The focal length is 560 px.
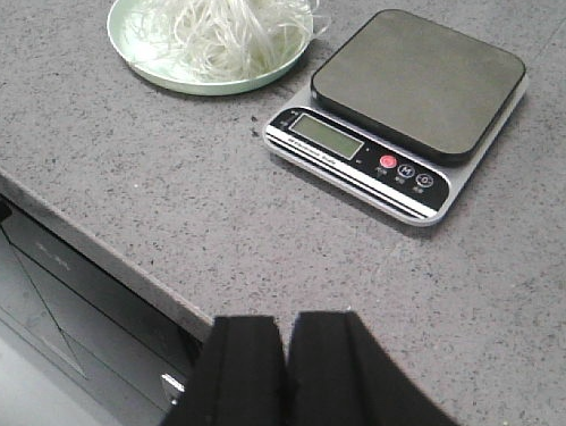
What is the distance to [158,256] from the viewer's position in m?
0.370

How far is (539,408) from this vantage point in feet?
1.062

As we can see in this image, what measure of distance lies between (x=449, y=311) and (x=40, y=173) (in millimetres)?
302

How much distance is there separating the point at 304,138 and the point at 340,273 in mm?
108

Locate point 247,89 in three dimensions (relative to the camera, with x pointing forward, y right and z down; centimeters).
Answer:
(46.3, -2.9, -10.3)

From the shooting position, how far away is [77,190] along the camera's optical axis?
0.400 m

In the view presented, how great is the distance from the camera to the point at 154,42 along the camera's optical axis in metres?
0.495

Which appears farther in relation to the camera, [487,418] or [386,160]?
[386,160]

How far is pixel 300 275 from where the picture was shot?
0.367 m

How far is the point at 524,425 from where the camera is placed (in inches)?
12.49

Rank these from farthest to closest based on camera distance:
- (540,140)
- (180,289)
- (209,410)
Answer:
(540,140), (180,289), (209,410)

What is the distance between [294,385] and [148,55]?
44.5 centimetres

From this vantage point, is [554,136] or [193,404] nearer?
[193,404]

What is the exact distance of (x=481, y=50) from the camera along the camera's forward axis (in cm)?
46.8

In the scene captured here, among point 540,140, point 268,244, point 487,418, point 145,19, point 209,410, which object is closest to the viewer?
point 209,410

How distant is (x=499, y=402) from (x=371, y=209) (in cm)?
14.9

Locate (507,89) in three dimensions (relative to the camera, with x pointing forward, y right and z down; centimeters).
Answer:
(44.0, 17.5, -9.6)

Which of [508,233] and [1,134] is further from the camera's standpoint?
[1,134]

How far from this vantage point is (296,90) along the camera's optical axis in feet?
1.578

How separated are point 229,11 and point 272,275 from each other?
212mm

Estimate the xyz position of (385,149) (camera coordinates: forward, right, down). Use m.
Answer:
(0.411, 0.075, -0.047)

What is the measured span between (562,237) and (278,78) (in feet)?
0.844

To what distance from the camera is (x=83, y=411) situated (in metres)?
1.109
